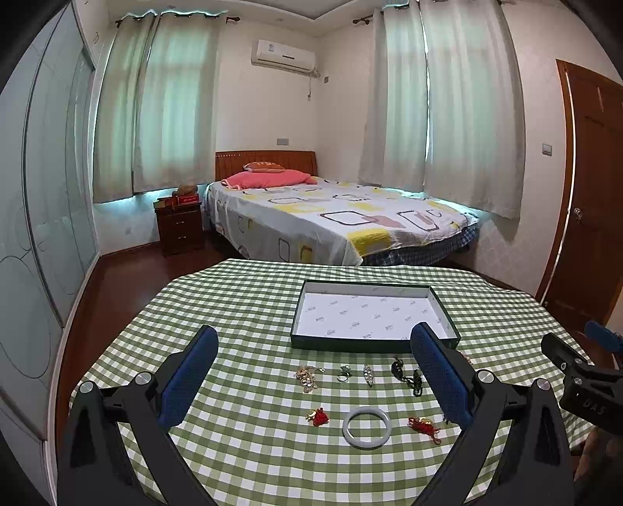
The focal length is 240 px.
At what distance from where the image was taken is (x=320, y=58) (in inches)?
97.86

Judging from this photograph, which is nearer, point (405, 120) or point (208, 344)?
point (208, 344)

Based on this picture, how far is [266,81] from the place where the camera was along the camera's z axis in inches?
91.41

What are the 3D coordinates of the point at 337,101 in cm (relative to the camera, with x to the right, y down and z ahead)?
(28.7, -201.1, 253.4)

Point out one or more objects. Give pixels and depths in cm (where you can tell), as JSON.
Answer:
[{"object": "white bangle", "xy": [366, 427]}, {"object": "dark pendant", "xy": [398, 369], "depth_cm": 36.3}, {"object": "nightstand", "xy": [180, 226], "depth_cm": 199.8}, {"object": "ring", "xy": [343, 374]}, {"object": "bed", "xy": [330, 218], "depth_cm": 104.0}, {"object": "gold chain", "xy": [306, 377]}]

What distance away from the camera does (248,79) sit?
85.97 inches

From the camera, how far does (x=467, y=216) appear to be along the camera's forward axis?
5.083ft

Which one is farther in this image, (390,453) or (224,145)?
(224,145)

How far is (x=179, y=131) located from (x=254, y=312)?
239.3 cm

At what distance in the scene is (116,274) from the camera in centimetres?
161.6

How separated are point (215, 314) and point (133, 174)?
2218 millimetres

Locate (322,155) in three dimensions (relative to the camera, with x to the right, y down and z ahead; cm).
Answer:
(11.6, -140.3, 297.9)

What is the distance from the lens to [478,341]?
40.8cm

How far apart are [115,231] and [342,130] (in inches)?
112.45

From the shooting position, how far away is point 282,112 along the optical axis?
262.8 cm

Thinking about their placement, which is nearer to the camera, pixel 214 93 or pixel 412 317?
pixel 412 317

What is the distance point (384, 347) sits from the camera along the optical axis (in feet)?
1.30

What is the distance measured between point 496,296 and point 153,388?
2.649 feet
